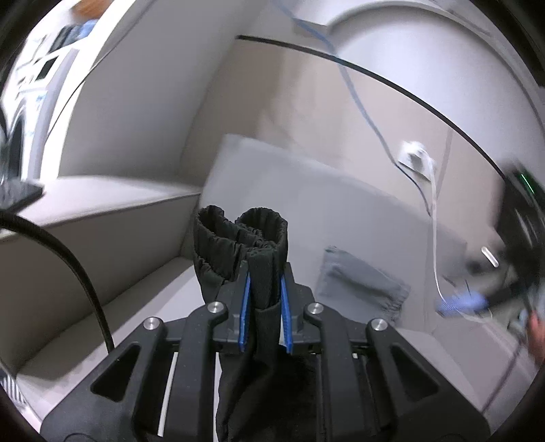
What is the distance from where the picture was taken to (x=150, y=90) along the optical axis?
528 mm

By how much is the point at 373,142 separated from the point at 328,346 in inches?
32.08

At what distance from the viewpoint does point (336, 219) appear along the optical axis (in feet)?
1.940

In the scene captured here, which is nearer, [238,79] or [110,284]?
[110,284]

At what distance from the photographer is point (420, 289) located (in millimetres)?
511

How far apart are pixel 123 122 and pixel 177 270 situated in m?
0.497

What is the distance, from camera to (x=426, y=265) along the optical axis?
505 millimetres

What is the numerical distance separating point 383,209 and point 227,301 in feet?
1.916

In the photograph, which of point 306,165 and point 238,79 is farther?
point 238,79

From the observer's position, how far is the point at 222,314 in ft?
0.246

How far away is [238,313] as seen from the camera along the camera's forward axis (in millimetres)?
79

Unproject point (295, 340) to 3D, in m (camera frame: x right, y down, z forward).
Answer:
(0.009, 0.044, 0.066)

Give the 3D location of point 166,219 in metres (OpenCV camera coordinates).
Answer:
(-0.283, 0.002, 0.529)

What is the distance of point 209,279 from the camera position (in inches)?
5.47

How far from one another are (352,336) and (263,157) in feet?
2.141

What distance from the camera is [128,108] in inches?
18.97

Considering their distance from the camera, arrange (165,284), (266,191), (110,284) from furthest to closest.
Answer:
(266,191)
(165,284)
(110,284)
